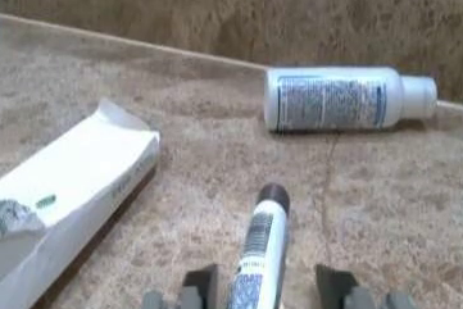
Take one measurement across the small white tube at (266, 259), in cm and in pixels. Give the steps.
Real size: about 2.3 cm
Edge pixels: (240, 255), (284, 262)
Size in pixels = sqrt((284 - 240)^2 + (262 - 255)^2) = 45 px
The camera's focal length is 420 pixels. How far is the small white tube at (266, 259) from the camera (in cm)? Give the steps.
Depth = focal length * real size / size in pixels = 420 * 2.3 / 45 = 21.5 cm
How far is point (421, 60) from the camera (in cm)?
37.8
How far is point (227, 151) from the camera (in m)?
0.323
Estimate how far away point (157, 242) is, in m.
0.252
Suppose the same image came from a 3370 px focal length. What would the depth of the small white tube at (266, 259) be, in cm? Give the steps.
Depth = focal length * real size / size in pixels = 3370 * 2.3 / 45 = 172.2 cm
